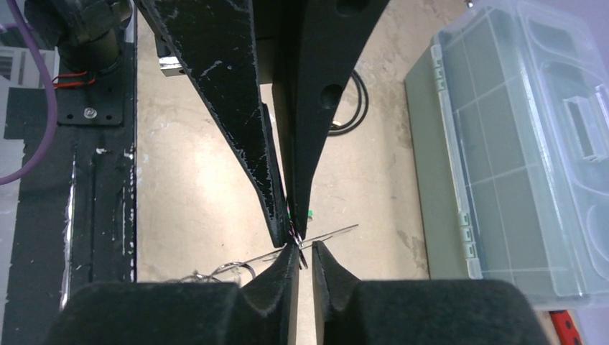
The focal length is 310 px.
How far from the camera would you say the spot at pixel <101, 128> is? 386 mm
What is the distance between the camera and the spot at pixel <429, 80>? 503 mm
I need to know if the spot at pixel <221, 238> is closer than 200 mm to the camera. Write 1 for yes and 0 for no. 0
For this image, determine the depth of the spot at pixel <496, 157>. 382 mm
Camera-wise, the spot at pixel <442, 315> or the spot at pixel <127, 62>, which is closer? the spot at pixel <442, 315>
Kindly provide the distance between the spot at pixel <221, 238> and the spot at pixel <442, 315>. 394 mm
Tell me the distance between the camera and the spot at pixel <238, 186>. 427 mm
Now find how far the spot at pixel <238, 186> is from the spot at pixel <496, 157>. 333 mm
